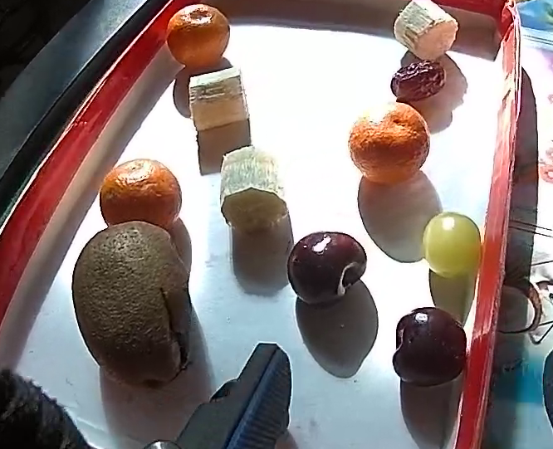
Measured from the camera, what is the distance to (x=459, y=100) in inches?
9.90

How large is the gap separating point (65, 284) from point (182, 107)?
4.44 inches

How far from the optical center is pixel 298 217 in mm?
224

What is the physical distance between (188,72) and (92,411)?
0.19 meters

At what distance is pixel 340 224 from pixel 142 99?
141 millimetres

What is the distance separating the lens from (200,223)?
0.23 meters

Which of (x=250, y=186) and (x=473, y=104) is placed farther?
(x=473, y=104)

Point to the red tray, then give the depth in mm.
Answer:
(502, 158), 200 mm

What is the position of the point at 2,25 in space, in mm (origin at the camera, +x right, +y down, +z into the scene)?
(-880, -576, 1324)

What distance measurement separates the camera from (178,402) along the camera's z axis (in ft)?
0.61

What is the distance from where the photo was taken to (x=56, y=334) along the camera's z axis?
0.21 meters

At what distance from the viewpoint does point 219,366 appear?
19.1 cm

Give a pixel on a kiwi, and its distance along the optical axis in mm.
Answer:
[129,303], 168 mm

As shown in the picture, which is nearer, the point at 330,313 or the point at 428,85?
the point at 330,313

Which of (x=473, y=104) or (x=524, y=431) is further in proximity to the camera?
(x=473, y=104)

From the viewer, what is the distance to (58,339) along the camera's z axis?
20.8 centimetres

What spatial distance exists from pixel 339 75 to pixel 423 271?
0.415ft

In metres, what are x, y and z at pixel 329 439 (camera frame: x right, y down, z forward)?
(0.016, 0.076, 0.170)

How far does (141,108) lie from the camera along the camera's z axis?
0.28 m
